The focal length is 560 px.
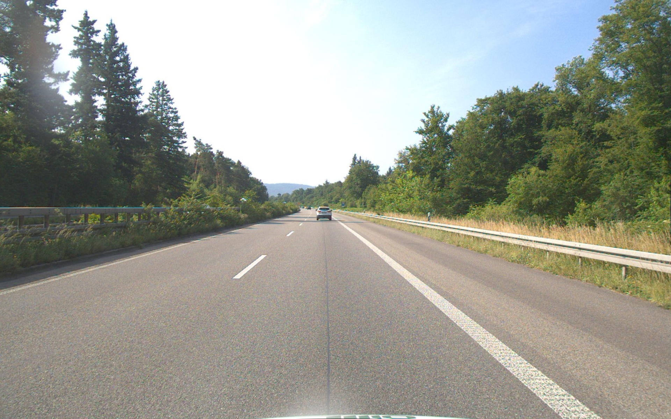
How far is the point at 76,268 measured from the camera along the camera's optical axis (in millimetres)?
13957

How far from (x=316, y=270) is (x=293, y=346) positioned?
7752 millimetres

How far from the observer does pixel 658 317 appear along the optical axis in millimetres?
8343

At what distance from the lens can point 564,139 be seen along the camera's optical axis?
182ft

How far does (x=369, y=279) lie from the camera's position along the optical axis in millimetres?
12387

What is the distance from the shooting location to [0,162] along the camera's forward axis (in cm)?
6086

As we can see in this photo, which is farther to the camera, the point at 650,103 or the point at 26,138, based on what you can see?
the point at 26,138

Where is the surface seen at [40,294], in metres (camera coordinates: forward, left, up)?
(9.87, 5.25, -1.47)

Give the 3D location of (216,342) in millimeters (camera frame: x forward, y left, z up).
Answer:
(6491, 1436, -1494)

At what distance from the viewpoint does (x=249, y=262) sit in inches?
636

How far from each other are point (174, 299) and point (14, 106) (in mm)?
55970

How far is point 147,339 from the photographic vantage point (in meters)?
6.63

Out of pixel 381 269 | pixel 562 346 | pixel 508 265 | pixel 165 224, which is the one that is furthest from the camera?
pixel 165 224

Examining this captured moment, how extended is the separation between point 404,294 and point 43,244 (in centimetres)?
964

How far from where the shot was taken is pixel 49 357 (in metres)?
5.67

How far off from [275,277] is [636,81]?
4144cm

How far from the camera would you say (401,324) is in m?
7.54

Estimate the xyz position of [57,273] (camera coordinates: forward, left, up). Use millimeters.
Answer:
(13142, 6593, -1504)

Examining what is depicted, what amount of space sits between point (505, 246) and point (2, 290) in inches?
550

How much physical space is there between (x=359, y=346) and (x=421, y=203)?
54.0 m

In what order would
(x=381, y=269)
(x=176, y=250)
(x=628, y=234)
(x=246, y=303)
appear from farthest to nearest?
1. (x=176, y=250)
2. (x=381, y=269)
3. (x=628, y=234)
4. (x=246, y=303)

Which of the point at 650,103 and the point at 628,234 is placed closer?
the point at 628,234

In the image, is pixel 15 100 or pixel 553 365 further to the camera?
pixel 15 100
